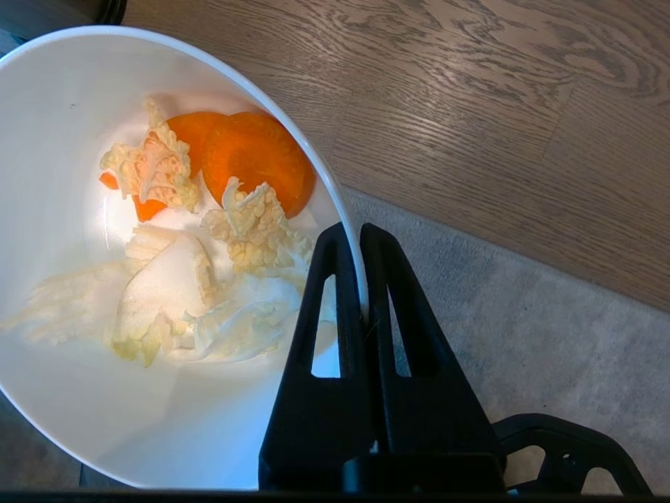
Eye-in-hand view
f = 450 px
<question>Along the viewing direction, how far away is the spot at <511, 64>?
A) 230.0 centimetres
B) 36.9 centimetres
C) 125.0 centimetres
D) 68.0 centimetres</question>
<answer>D</answer>
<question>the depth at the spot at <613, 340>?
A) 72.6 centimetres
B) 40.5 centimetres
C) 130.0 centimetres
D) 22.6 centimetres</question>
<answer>A</answer>
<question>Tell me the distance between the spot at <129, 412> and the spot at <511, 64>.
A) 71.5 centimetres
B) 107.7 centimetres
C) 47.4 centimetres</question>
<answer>A</answer>
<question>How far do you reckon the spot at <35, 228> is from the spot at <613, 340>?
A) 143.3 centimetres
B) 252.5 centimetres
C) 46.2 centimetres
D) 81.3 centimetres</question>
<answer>D</answer>
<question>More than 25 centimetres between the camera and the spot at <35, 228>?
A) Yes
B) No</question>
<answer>B</answer>
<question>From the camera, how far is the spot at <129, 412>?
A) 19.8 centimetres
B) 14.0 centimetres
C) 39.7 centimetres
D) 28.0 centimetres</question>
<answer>B</answer>
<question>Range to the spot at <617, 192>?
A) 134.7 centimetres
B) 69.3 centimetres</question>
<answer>B</answer>
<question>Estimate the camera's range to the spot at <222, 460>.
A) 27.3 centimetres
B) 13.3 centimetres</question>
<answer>B</answer>
